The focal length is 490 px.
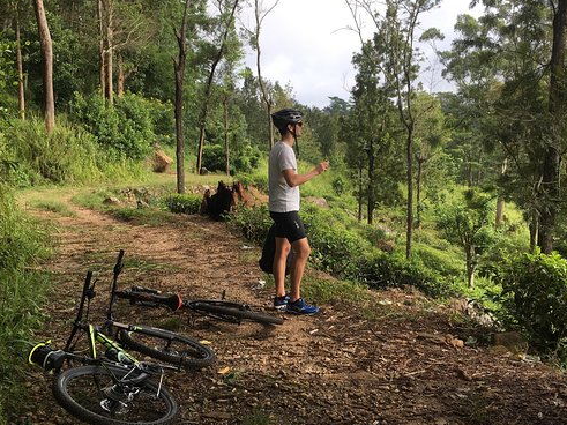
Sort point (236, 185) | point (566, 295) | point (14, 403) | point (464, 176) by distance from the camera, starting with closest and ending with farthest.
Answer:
1. point (14, 403)
2. point (566, 295)
3. point (236, 185)
4. point (464, 176)

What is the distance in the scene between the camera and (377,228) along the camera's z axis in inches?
914

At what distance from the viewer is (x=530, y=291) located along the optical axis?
4.37 metres

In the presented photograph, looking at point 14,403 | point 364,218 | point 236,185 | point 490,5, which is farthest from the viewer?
point 364,218

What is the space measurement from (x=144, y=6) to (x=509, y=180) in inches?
850

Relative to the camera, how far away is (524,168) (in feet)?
42.4

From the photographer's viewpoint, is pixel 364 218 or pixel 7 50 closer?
pixel 7 50

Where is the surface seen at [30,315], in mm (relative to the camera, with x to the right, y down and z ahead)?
(-1872, 765, 3635)

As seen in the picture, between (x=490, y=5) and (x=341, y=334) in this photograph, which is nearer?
(x=341, y=334)

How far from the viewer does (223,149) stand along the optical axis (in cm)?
3074

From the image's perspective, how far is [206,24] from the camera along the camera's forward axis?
26.4 metres

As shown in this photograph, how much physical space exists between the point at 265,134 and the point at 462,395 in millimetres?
47423

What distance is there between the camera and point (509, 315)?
4.56 m

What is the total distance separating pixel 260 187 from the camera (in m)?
19.2

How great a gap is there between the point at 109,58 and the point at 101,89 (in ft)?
4.86

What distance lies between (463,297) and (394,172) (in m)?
16.2

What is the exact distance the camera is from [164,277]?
5.84 metres

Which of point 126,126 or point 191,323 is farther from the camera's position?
point 126,126

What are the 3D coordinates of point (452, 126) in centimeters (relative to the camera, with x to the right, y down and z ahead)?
(504, -257, 1444)

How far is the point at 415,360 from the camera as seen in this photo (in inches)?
149

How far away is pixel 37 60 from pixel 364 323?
25.8 metres

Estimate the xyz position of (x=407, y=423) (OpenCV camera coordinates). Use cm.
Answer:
(72, 123, 282)

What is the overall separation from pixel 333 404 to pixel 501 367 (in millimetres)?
1449
